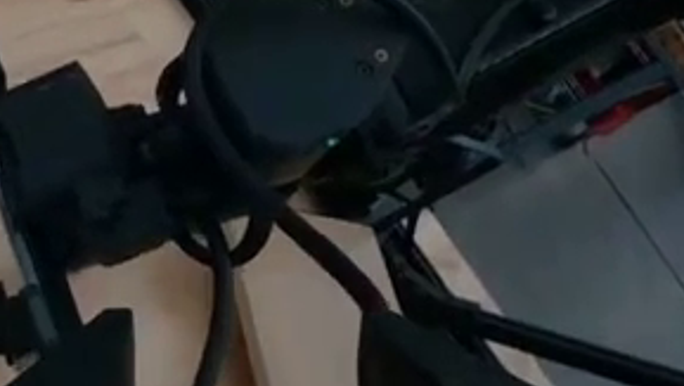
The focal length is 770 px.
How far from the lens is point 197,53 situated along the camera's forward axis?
0.25m

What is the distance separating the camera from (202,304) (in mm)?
577

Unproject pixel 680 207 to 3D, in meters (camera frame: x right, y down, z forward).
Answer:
(1.974, 0.091, 5.076)

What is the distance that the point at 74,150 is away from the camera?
249 mm

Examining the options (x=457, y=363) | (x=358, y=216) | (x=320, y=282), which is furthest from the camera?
(x=358, y=216)

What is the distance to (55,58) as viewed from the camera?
1.887ft

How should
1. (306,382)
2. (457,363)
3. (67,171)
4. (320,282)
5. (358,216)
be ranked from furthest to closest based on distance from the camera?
1. (358,216)
2. (320,282)
3. (306,382)
4. (67,171)
5. (457,363)

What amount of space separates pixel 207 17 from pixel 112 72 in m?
0.40

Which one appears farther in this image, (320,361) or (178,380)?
(320,361)

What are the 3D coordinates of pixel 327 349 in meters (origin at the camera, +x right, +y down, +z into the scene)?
(-0.013, 0.120, 0.596)

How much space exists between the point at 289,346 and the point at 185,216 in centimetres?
31.1

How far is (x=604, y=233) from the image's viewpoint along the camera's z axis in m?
4.29

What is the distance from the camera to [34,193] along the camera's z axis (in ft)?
0.82

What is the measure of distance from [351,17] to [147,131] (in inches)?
3.20

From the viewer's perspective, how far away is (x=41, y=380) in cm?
7.5

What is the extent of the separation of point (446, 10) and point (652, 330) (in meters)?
4.12

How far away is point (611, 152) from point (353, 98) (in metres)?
4.63

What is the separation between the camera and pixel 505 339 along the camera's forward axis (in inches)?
30.16

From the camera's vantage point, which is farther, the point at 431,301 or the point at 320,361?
the point at 431,301

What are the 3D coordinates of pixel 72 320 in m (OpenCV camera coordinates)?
(-0.104, 0.050, 0.283)

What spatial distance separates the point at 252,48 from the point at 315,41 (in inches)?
0.93

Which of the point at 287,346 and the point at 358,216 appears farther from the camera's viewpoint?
the point at 358,216

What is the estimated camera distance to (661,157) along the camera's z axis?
5.24m
